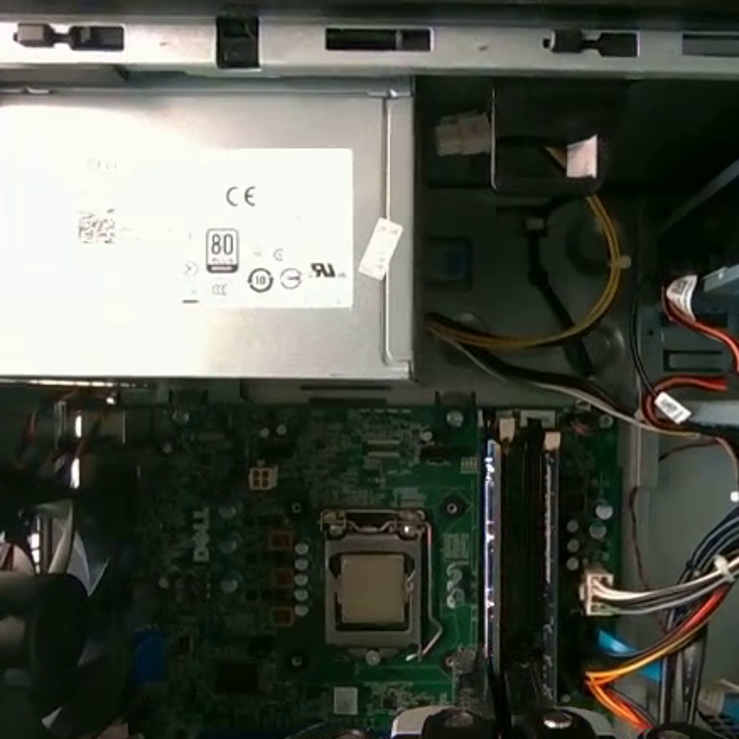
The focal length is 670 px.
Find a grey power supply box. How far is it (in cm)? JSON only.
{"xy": [198, 228], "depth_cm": 18.0}
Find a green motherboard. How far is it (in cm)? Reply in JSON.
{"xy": [307, 591], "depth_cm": 32.0}
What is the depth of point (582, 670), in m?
0.304
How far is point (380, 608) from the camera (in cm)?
31.8
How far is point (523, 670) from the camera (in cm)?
13.3
